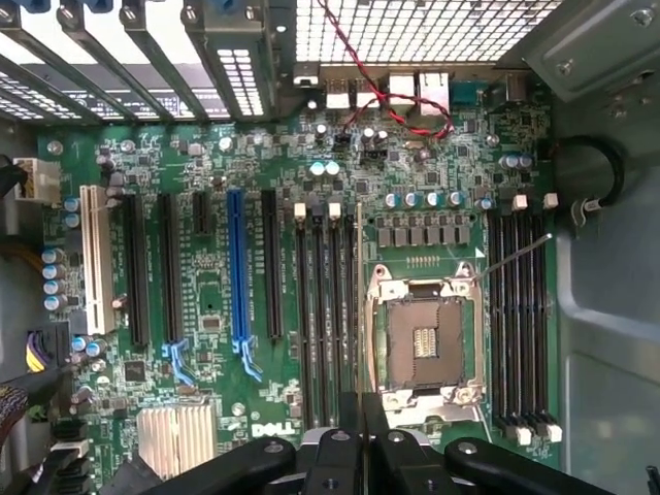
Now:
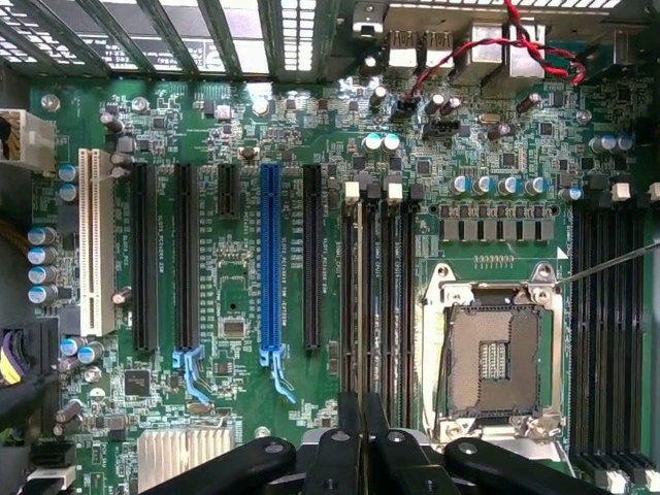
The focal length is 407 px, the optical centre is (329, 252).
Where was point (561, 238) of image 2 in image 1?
[478, 240]
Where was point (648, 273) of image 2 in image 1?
[552, 266]
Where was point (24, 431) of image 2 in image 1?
[47, 410]
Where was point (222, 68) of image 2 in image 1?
[192, 114]
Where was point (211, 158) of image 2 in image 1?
[187, 186]
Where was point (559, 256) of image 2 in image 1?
[477, 255]
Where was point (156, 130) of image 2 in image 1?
[141, 166]
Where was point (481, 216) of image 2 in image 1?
[410, 225]
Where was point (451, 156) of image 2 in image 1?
[384, 176]
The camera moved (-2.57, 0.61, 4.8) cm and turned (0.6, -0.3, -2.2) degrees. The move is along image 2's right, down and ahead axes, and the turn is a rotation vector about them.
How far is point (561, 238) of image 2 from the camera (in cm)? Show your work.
In image 1: (478, 240)
Lens distortion: small
With the camera's turn undone = (478, 240) rotated by (-0.6, 0.3, 2.2) degrees = (481, 250)
Parallax in x = 481 − 561 = -80 px
Pixels from centre = 481 − 329 = 152 px
Depth = (focal length × move right − pixels from centre × move ahead) / parallax = (407 × (-2.57) − 152 × 4.8) / (-80) = (-1045.99 − 729.6) / (-80) = -1775.59 / (-80) = 22.2 cm
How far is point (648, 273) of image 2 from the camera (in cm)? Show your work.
In image 1: (552, 266)
Lens distortion: small
With the camera's turn undone = (552, 266) rotated by (-0.6, 0.3, 2.2) degrees = (554, 279)
Parallax in x = 554 − 648 = -94 px
Pixels from centre = 554 − 329 = 225 px
Depth = (focal length × move right − pixels from centre × move ahead) / parallax = (407 × (-2.57) − 225 × 4.8) / (-94) = (-1045.99 − 1080) / (-94) = -2125.99 / (-94) = 22.6 cm
